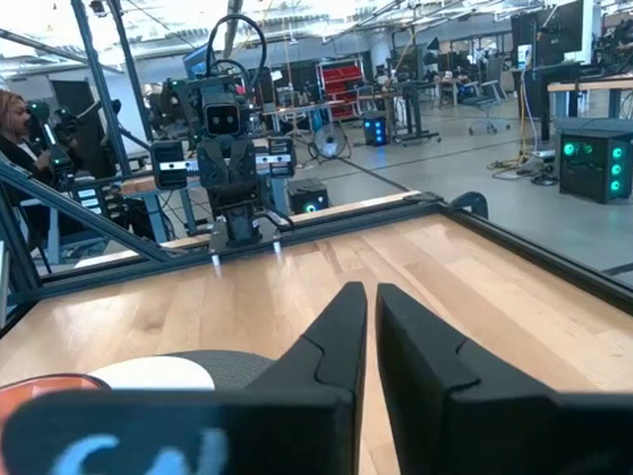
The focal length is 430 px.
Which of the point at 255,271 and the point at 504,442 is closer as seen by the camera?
the point at 504,442

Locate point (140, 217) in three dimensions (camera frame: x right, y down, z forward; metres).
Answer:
(-0.813, -0.095, 2.006)

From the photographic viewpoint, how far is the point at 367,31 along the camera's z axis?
458.1 centimetres

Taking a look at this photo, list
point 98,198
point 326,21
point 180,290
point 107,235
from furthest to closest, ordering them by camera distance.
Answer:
point 326,21
point 98,198
point 107,235
point 180,290

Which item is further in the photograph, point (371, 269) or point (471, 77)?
point (471, 77)

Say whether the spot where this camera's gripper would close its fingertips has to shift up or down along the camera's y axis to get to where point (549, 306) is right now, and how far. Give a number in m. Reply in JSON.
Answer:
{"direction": "down", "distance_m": 0.059}

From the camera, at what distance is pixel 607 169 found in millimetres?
2659

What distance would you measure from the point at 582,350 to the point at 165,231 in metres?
1.894

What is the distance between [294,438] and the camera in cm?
3.4

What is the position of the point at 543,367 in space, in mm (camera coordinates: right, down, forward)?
(206, 117, 378)

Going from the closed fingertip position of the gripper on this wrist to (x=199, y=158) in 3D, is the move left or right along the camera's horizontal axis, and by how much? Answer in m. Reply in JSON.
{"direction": "left", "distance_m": 0.167}

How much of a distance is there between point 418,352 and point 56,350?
61.5cm

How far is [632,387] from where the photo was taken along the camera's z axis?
34.0 centimetres

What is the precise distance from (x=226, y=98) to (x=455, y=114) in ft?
16.335

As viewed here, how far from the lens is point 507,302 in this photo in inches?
18.95

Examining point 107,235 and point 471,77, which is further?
point 471,77

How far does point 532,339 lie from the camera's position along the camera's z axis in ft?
1.367

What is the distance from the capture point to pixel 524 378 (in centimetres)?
6.2

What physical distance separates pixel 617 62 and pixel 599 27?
35.2cm

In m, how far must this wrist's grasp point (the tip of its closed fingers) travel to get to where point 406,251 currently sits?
0.565

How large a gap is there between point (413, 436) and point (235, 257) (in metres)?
0.688

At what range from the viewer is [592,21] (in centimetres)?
295.6

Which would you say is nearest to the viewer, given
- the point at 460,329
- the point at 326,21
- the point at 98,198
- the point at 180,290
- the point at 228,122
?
the point at 460,329

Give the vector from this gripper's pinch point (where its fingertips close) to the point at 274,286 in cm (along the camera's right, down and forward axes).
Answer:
(-7.4, 5.4, 51.8)

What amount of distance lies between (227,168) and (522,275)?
1.341 ft

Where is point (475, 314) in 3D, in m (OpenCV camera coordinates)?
(0.178, 0.086, 0.471)

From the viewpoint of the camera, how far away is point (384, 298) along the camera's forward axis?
9.6cm
